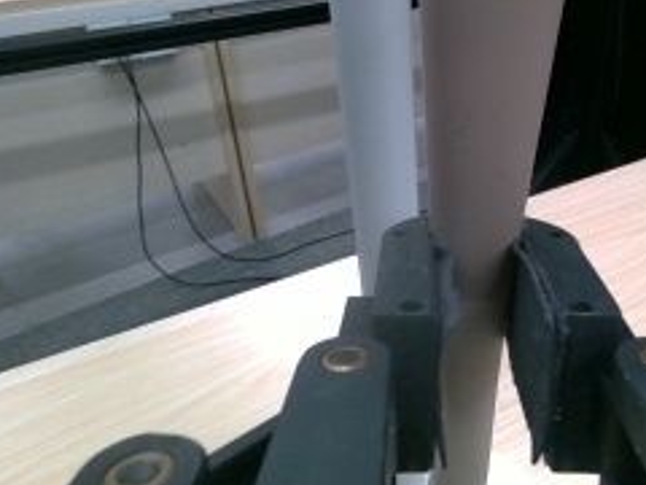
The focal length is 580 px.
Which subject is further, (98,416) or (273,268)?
(273,268)

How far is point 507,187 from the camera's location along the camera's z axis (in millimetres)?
86

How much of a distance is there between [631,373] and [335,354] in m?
0.036

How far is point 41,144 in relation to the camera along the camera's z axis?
1.320m

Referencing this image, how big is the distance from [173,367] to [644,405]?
463 millimetres

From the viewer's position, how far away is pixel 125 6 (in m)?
1.195

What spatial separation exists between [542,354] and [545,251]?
0.064 ft

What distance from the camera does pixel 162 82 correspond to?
1356 millimetres

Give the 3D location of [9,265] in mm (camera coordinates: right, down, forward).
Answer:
(-821, 59, 1694)

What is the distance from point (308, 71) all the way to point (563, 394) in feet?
4.854

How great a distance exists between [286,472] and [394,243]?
0.172 ft

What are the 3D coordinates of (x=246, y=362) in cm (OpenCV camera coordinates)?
(-5.9, 9.6, 48.5)

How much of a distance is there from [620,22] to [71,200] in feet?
4.537

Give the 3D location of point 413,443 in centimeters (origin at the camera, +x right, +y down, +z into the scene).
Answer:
(1.2, 2.7, 7.9)

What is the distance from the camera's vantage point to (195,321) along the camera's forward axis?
0.533 m

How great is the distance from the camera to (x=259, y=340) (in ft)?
1.654

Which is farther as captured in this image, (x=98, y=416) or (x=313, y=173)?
(x=313, y=173)

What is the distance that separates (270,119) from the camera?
1.507 meters

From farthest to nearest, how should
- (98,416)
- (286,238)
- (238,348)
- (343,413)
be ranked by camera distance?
(286,238), (238,348), (98,416), (343,413)

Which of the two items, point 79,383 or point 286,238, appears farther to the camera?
point 286,238

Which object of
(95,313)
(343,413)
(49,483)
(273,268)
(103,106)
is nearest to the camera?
(343,413)

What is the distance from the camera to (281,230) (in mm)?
1770

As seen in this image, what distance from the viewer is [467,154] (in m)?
0.083
